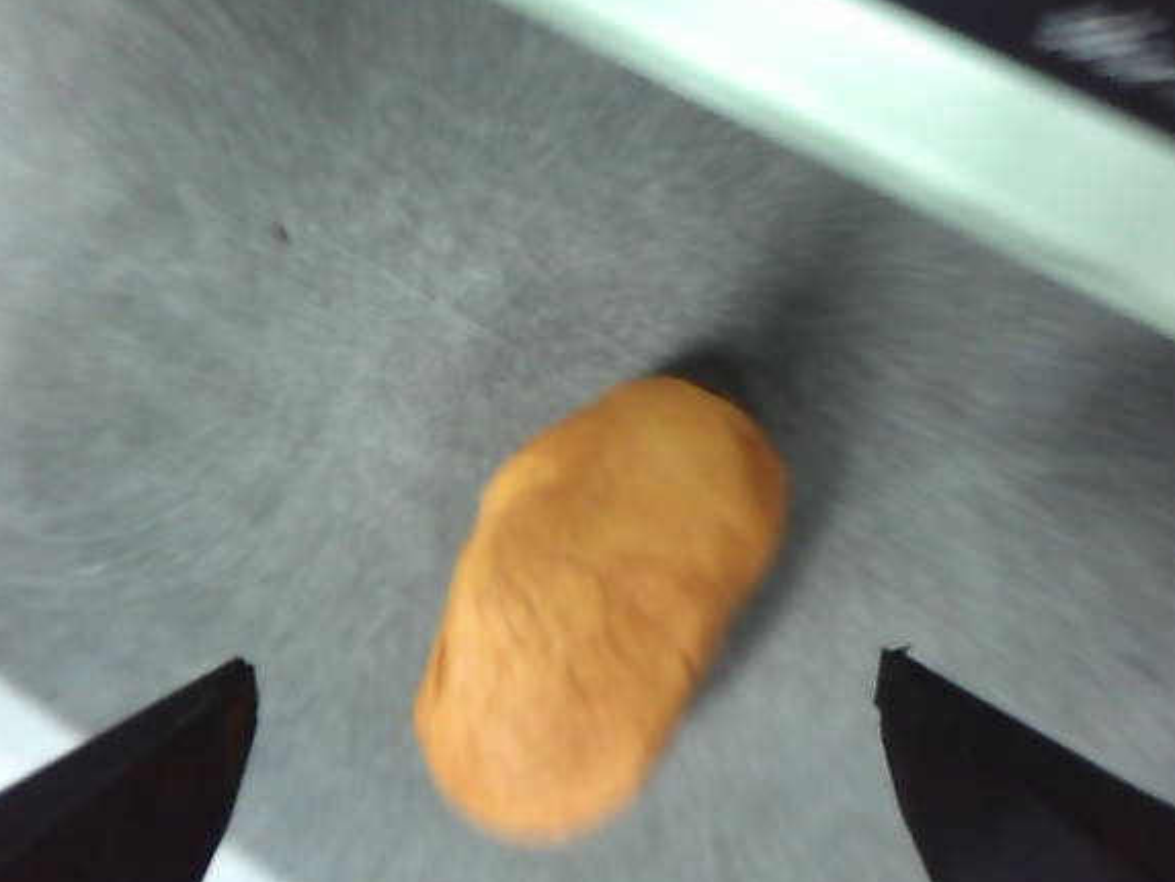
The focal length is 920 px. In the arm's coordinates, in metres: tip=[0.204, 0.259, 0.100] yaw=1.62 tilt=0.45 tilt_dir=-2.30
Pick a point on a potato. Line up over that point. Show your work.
Potato: at (601, 602)
Spot straight below the gripper: (633, 631)
Offset right in the image ~ -0.006 m
Offset up in the image ~ 0.004 m
Image right, in the arm's axes = (cos(yaw), sin(yaw)) = (cos(1.62), sin(1.62)) = (-0.049, 0.999)
Image up, in the arm's axes = (-sin(yaw), cos(yaw)) = (-0.999, -0.049)
Move = offset right * image right + offset up * image up = -0.006 * (-0.049, 0.999) + 0.004 * (-0.999, -0.049) = (-0.004, -0.006) m
Goal = tip + move = (0.204, 0.259) + (-0.004, -0.006) = (0.200, 0.253) m
Length of the move = sqrt((-0.004)**2 + (-0.006)**2) = 0.007 m
Already lined up (within 0.02 m)? 0.007 < 0.02, so yes
